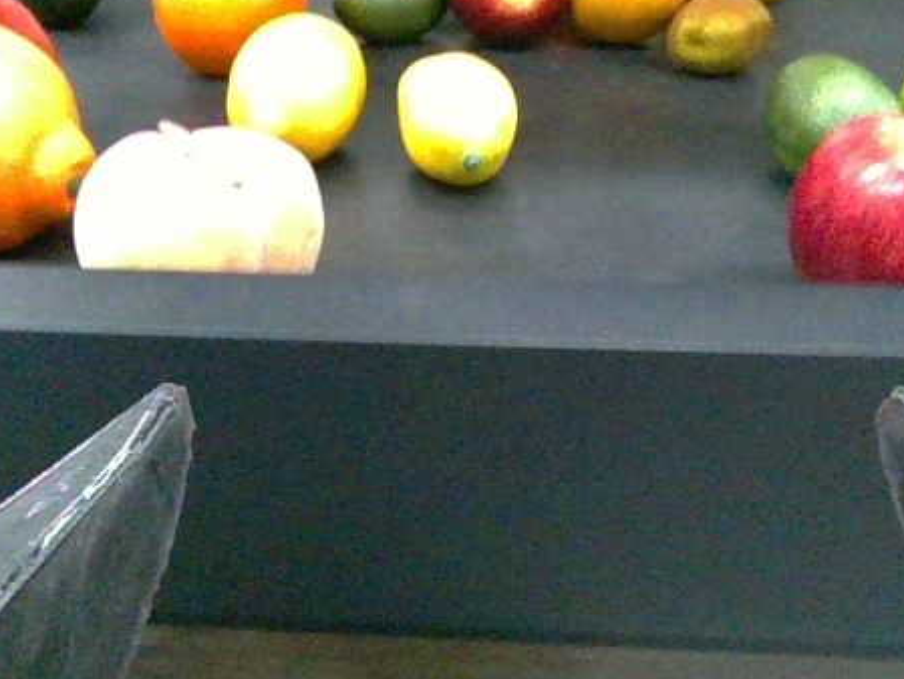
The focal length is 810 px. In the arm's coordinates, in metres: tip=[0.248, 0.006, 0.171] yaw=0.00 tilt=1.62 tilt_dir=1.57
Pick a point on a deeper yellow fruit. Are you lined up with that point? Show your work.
Deeper yellow fruit: at (296, 81)
Going straight down, the gripper lands: below the picture
Gap right in the picture ≈ -0.088 m
Gap up in the picture ≈ 0.287 m
Picture right, in the arm's axes = (cos(yaw), sin(yaw)) = (cos(0.00), sin(0.00)) = (1.000, 0.000)
Picture up, in the arm's axes = (-sin(yaw), cos(yaw)) = (0.000, 1.000)
Move = gap right × picture right + gap up × picture up = -0.088 × (1.000, 0.000) + 0.287 × (0.000, 1.000) = (-0.088, 0.287) m
Goal = tip + move = (0.248, 0.006) + (-0.088, 0.287) = (0.160, 0.293) m
Length of the move = √((-0.088)² + 0.287²) = 0.300 m
Lined up (within 0.02 m)? 0.300 ≥ 0.02, so no
